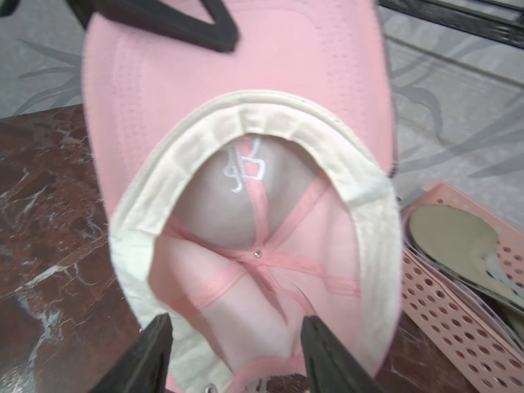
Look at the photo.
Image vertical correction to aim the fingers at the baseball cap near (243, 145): up
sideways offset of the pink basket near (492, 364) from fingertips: right by 28 centimetres
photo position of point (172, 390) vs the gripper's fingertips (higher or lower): lower
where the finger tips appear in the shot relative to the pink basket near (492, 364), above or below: above
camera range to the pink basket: 24 centimetres
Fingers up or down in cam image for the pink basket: down
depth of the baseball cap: 16 centimetres
